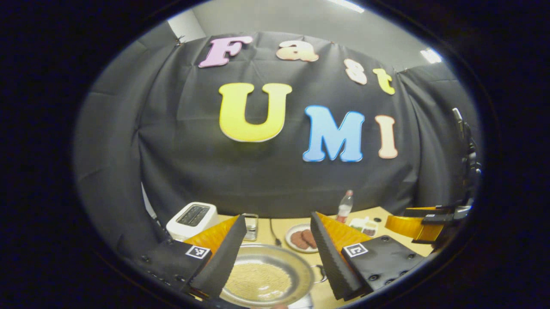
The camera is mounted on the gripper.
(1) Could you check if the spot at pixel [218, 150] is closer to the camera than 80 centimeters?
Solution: Yes
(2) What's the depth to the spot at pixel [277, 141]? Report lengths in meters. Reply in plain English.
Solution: From the lens, the spot at pixel [277, 141] is about 0.620 meters away.
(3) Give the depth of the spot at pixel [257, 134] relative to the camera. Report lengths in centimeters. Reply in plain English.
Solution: In camera coordinates, the spot at pixel [257, 134] has a depth of 60.3 centimeters.
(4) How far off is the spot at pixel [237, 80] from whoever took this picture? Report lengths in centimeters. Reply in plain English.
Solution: Along the camera's viewing axis, the spot at pixel [237, 80] is 56.2 centimeters out.
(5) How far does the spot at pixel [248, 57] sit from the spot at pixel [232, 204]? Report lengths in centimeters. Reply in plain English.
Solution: Going straight from the spot at pixel [232, 204] to the spot at pixel [248, 57] covers 91.3 centimeters.
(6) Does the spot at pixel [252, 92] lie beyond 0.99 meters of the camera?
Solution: No
